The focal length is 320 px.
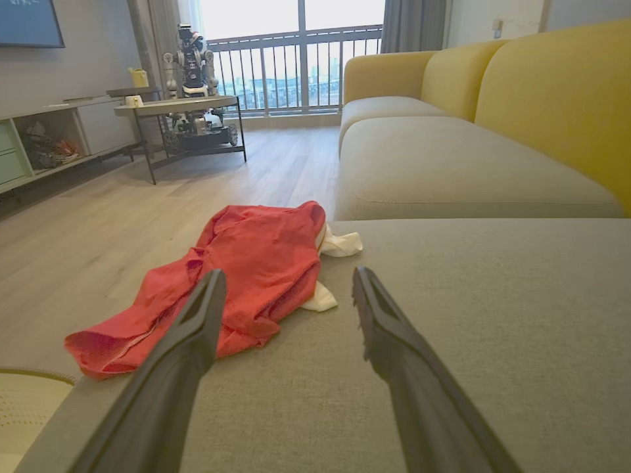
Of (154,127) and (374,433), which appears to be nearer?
(374,433)

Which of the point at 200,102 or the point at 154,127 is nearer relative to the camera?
the point at 200,102

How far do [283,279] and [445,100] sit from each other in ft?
5.575

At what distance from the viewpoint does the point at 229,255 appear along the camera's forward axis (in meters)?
0.313

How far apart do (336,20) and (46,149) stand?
2.480m

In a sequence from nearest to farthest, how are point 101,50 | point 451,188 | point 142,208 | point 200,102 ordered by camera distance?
point 451,188, point 142,208, point 200,102, point 101,50

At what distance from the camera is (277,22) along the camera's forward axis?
110.41 inches

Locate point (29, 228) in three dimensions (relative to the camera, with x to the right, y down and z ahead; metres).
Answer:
(-1.285, -0.032, 1.313)

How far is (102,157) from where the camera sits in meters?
2.248

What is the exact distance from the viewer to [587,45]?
75.4 centimetres

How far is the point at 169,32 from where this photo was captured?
2625mm

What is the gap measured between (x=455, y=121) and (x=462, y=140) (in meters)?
0.335

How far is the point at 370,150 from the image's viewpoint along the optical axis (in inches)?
37.48

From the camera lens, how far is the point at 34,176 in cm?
151.3

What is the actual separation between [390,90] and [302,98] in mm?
1091

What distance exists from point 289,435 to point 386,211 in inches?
20.96

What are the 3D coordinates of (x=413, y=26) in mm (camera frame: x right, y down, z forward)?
(798, -1707, 2603)

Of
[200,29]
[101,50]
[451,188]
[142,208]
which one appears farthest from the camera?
[200,29]

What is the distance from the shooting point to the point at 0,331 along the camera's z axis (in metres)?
0.775

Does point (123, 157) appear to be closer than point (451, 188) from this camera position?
No

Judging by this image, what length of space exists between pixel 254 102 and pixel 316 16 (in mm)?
934

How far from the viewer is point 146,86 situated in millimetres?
2257

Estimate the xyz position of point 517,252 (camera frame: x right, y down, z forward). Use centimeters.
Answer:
(23.3, 1.8, 39.1)
